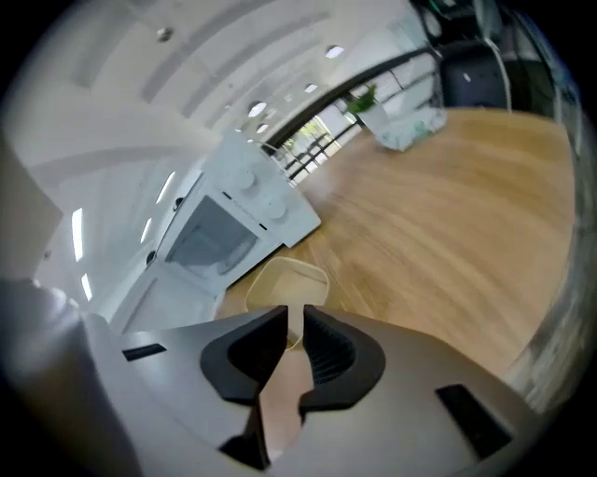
How far into the scene is the white microwave at (x=238, y=209), counting from the camera?
A. 63.9 centimeters B. 13.4 centimeters C. 29.3 centimeters
Answer: C
If I'm looking through this camera, how far away is the spot at pixel (x=310, y=208)?
A. 13.2 centimeters B. 58.6 centimeters C. 27.8 centimeters D. 123.3 centimeters
Answer: C
What's the distance from my viewpoint to the spot at pixel (x=353, y=229)?
A. 54.8 centimeters B. 254.1 centimeters C. 118.0 centimeters D. 25.4 centimeters
Answer: D
What's the z-distance of the spot at pixel (x=301, y=116) from the camera?
A. 15.9 centimeters B. 62.4 centimeters C. 31.5 centimeters
Answer: B
Please report the distance between the lens and the spot at pixel (x=235, y=166).
A. 12.0 centimeters B. 3.7 centimeters C. 6.6 centimeters D. 21.6 centimeters
Answer: D
need distance the white microwave at (x=238, y=209) to the spot at pixel (x=353, y=229)
A. 50.0 centimeters B. 24.1 centimeters
Answer: B
Judging by depth only, is the spot at pixel (x=299, y=252) nearer to the viewer than the spot at pixel (x=337, y=242)?
A. No B. Yes
Answer: A
